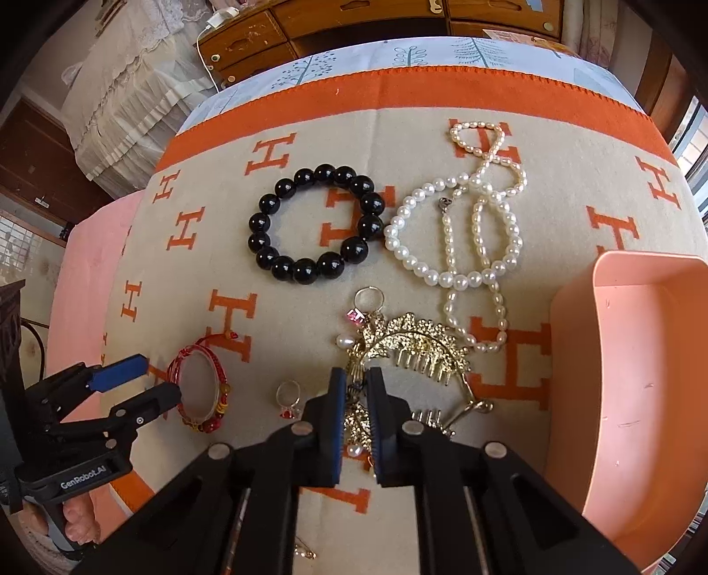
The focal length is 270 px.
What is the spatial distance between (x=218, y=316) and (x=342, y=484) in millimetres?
136

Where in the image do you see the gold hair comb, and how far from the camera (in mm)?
[412,350], 131 mm

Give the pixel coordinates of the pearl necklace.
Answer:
(460, 239)

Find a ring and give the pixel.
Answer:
(370, 299)

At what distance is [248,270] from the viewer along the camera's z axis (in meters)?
0.174

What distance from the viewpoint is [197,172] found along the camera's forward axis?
0.235 meters

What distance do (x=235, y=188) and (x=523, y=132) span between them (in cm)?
23.6

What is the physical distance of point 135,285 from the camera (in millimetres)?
227

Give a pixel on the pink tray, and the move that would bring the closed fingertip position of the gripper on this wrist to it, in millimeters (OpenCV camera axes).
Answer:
(571,310), offset (92, -34, -40)

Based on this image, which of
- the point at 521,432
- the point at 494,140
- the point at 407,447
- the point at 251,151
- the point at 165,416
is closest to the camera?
the point at 407,447

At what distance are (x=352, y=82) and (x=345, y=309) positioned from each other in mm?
228

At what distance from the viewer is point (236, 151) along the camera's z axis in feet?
0.723

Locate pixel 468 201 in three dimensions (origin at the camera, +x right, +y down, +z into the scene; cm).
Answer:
(6.6, -6.1, 14.0)

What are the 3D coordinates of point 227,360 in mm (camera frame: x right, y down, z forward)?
(-85, 37, 164)

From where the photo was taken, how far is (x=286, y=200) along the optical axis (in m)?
0.179

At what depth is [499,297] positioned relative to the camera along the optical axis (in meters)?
0.122

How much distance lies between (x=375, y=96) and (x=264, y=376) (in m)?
0.238

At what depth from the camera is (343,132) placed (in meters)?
0.181

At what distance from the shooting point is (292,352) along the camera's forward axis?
0.495 feet

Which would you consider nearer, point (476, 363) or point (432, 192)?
point (476, 363)

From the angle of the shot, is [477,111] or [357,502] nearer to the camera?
[357,502]
